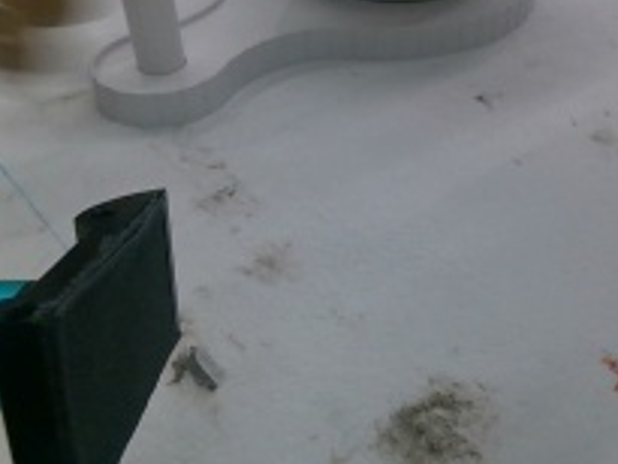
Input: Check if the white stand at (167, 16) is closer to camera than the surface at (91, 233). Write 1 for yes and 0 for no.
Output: 0
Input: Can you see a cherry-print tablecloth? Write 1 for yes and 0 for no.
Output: 0
